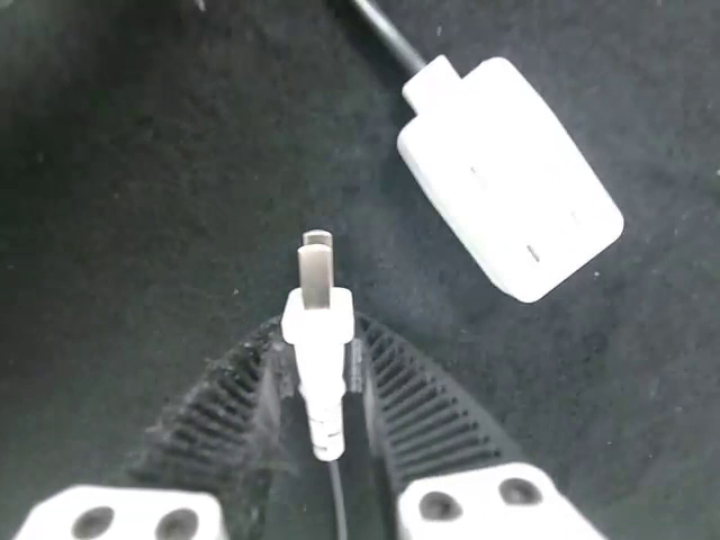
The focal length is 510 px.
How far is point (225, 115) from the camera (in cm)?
12.2
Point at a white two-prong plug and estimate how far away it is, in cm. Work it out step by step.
Location: (317, 305)
Endpoints: (317, 231), (317, 457)
Size in the image = 457 - 231 = 226 px
Real size: about 5.7 cm
Distance = focal length * real size / size in the image = 510 * 5.7 / 226 = 12.9 cm
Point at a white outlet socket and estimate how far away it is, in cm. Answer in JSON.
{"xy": [512, 181], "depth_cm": 11.6}
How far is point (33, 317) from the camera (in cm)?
12.8
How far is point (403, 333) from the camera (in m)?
0.139
